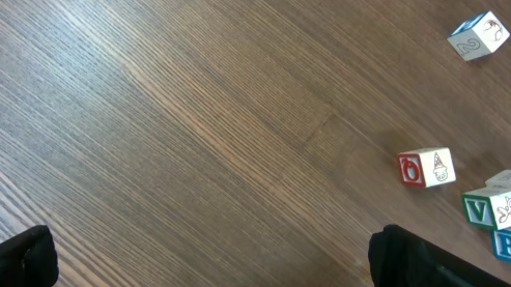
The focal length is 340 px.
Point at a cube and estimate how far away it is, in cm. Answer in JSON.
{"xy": [423, 164], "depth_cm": 28.5}
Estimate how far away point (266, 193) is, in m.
0.29
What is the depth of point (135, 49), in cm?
28.7
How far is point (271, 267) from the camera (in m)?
0.28
